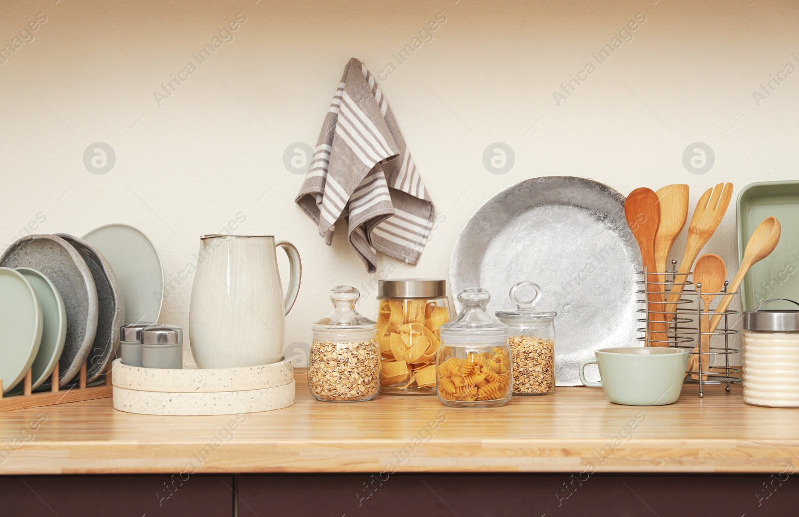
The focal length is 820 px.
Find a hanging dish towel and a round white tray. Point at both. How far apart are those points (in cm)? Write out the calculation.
Hanging dish towel: at (367, 175), depth ≈ 131.2 cm
Round white tray: at (203, 400), depth ≈ 107.8 cm
Difference in the image plane ≈ 37.8 cm
Depth difference = 131.2 - 107.8 = 23.4 cm
Total distance = sqrt(difference in the image plane^2 + depth difference^2) = sqrt(37.8^2 + 23.4^2) = 44.5 cm
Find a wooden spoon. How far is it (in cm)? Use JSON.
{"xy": [645, 238], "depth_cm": 125.9}
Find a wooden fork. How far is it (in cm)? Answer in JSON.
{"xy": [698, 237], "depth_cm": 125.6}
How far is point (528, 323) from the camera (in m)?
1.212
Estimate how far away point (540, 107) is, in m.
1.398
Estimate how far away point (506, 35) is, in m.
1.403
